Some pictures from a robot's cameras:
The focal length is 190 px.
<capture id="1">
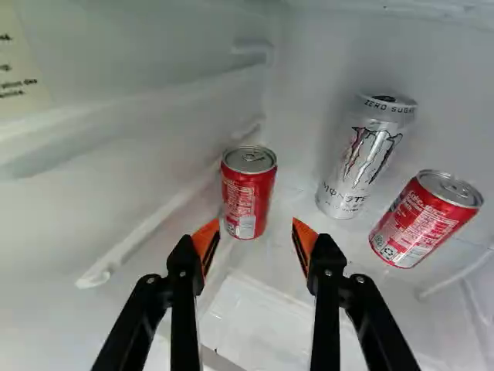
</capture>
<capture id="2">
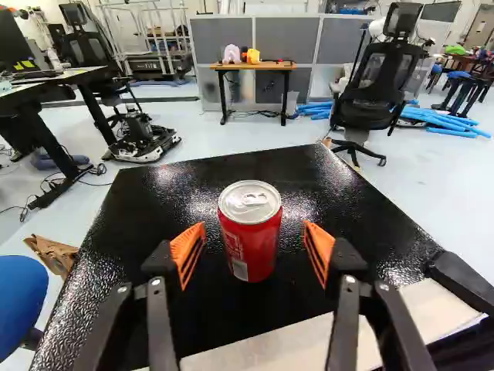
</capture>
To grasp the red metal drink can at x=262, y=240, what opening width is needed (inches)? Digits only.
2.0
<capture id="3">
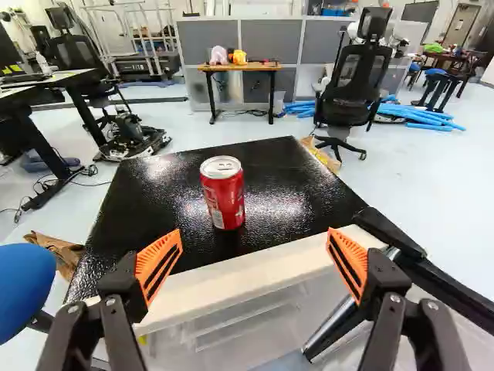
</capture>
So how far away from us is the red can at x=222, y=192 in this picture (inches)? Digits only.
9.5
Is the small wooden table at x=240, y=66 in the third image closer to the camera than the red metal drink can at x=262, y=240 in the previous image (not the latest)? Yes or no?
No
